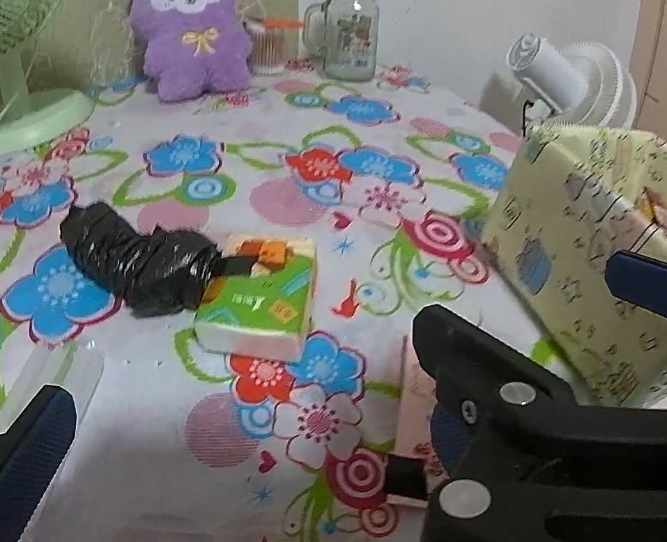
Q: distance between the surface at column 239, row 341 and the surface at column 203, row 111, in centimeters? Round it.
~33 centimeters
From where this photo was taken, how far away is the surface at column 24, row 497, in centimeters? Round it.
~6 centimeters
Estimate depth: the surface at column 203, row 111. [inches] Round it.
~17 inches
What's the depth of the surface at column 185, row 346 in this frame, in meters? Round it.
~0.21 meters
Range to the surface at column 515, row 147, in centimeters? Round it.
~45 centimeters
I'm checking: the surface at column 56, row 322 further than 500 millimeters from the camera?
no
